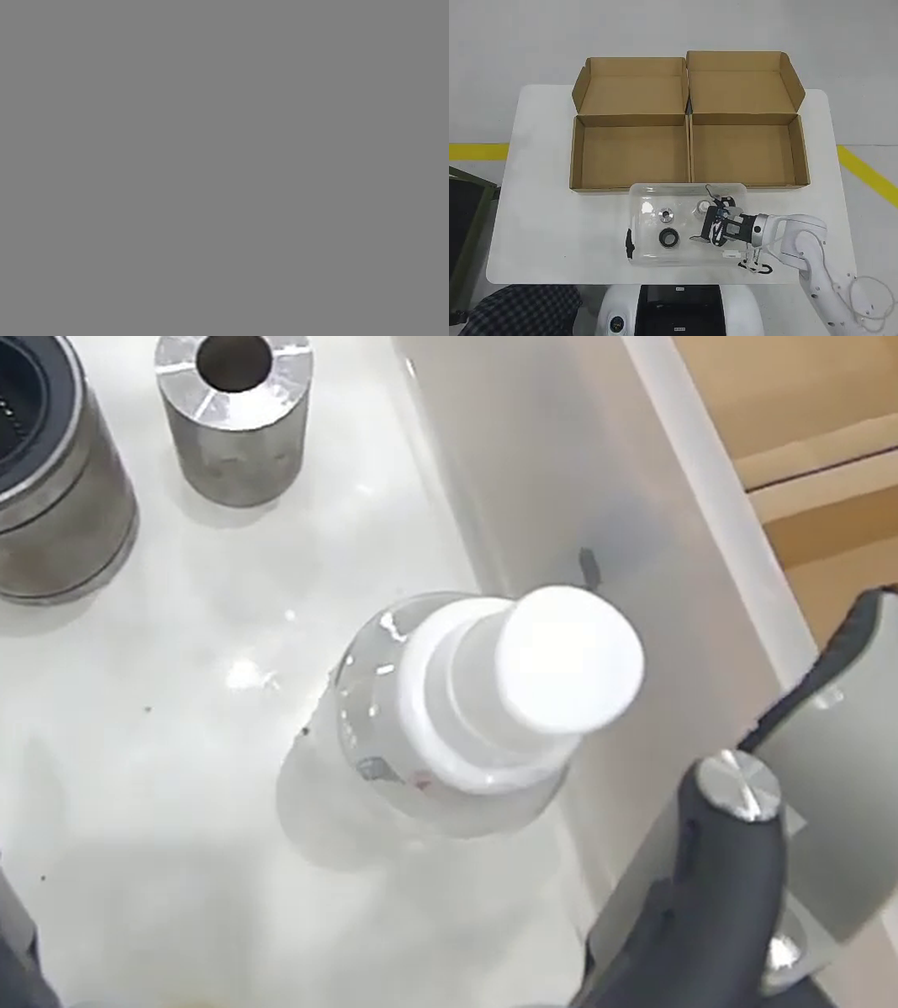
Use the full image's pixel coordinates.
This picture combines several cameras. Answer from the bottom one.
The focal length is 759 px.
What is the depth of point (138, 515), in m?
0.219
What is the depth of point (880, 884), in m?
0.080
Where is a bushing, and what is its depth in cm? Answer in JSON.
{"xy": [235, 402], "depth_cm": 17.7}
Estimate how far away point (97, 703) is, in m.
0.203
